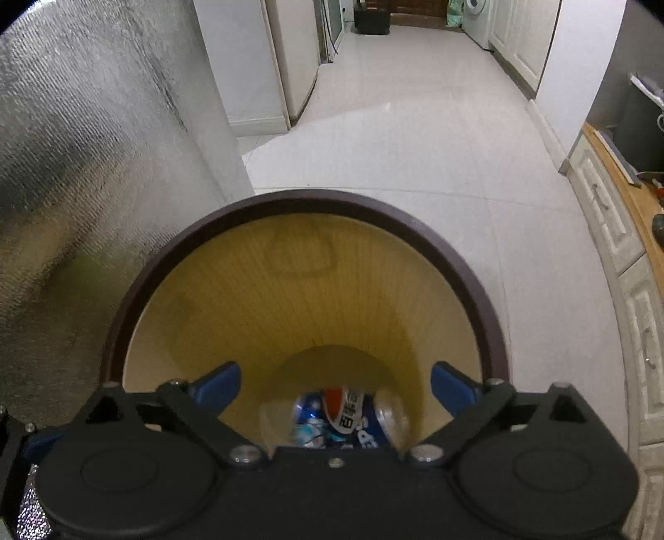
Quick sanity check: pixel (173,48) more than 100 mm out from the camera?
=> Yes.
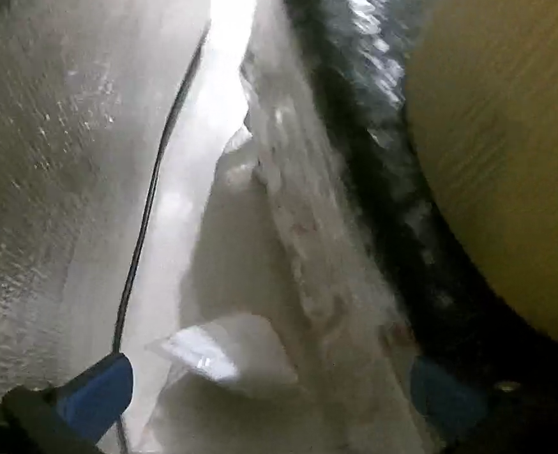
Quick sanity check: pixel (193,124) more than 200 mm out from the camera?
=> Yes.
